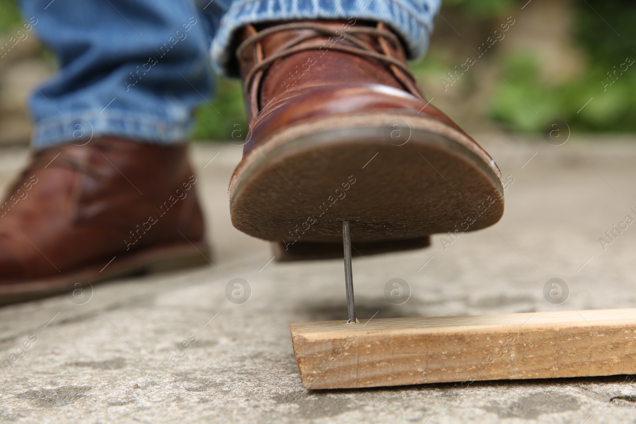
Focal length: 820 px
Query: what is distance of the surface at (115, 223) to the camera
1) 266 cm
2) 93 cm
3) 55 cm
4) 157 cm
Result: 2) 93 cm
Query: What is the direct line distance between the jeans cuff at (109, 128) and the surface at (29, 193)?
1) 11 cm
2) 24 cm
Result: 1) 11 cm
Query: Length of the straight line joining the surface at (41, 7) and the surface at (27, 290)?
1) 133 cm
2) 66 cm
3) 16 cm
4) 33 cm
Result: 4) 33 cm
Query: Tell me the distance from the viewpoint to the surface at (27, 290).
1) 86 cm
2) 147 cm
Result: 1) 86 cm
